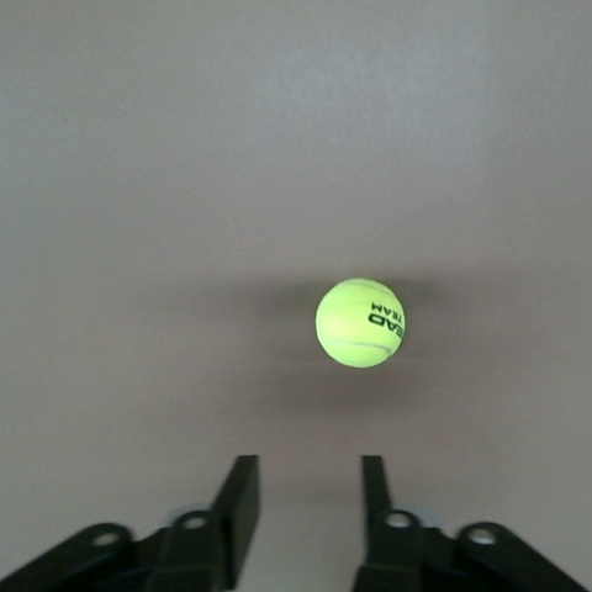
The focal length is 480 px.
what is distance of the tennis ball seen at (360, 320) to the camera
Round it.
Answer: Estimated at 33 centimeters.
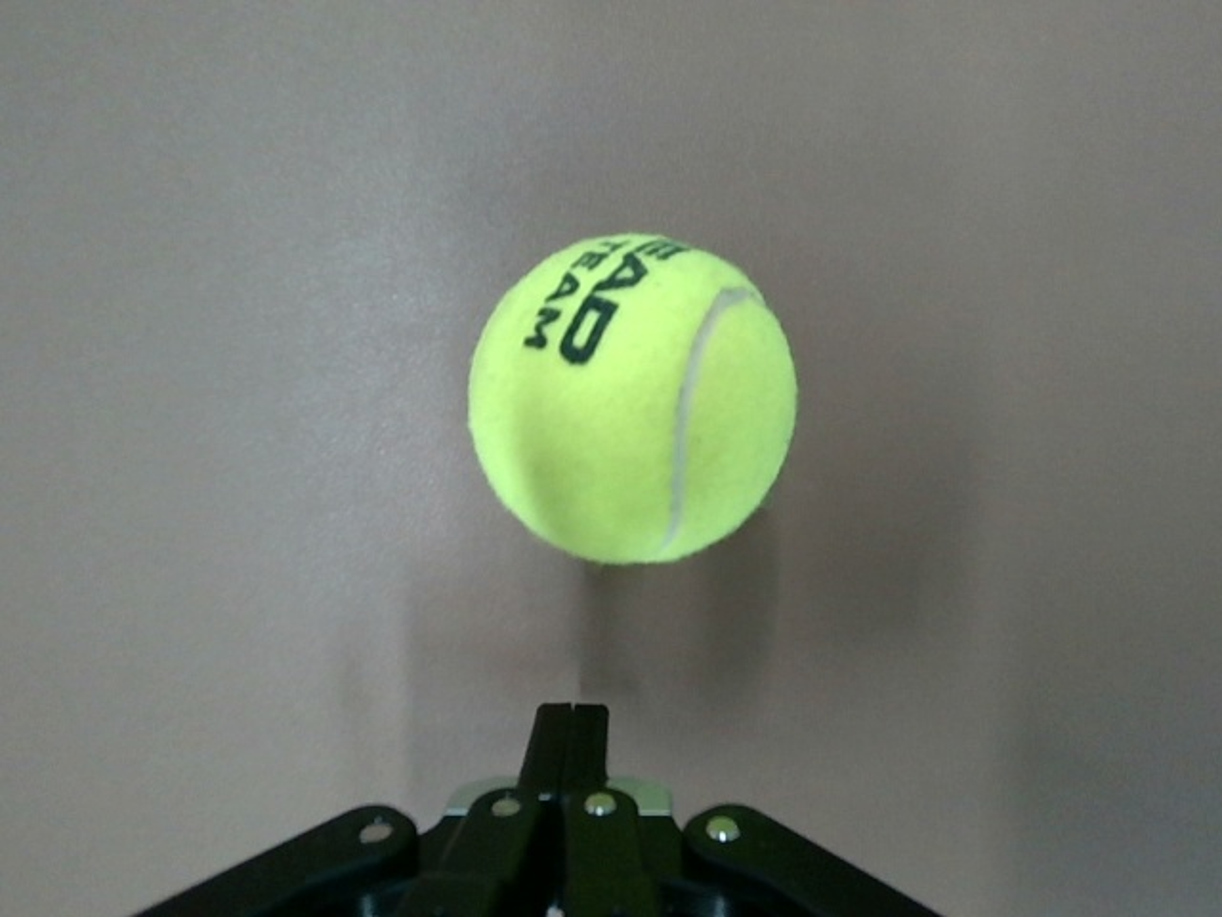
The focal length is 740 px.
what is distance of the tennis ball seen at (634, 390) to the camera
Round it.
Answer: Estimated at 12 centimeters.
